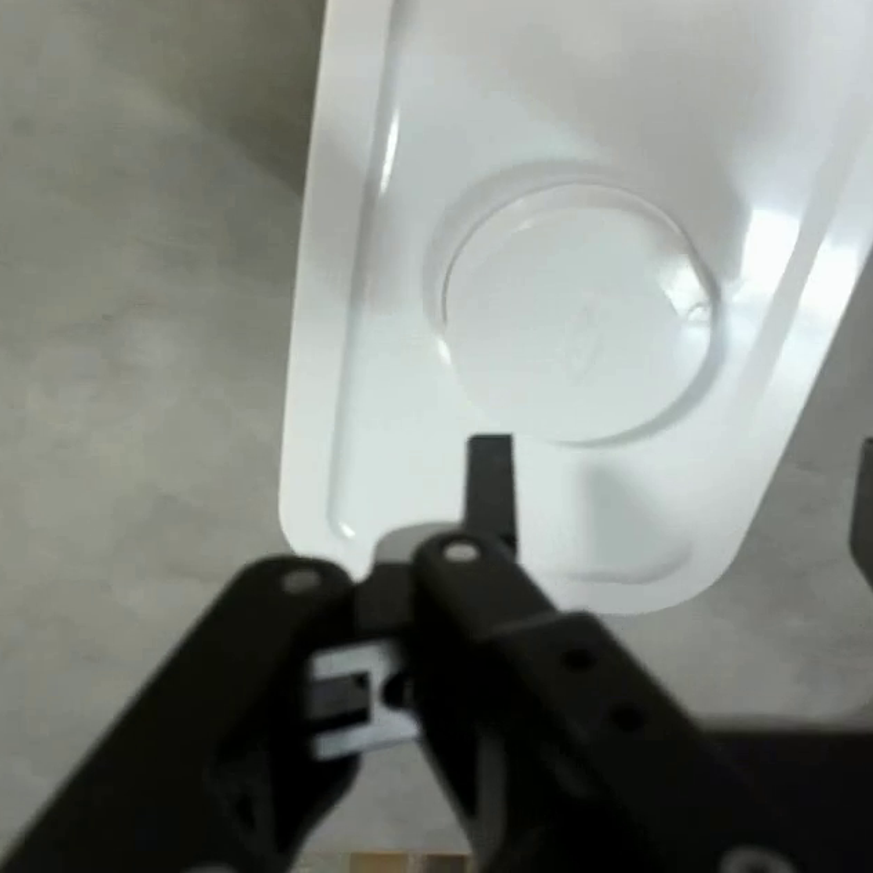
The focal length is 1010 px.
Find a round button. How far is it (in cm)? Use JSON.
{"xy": [582, 314], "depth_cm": 19.3}
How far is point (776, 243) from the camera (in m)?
0.190
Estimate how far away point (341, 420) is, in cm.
20.9
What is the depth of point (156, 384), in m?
0.394
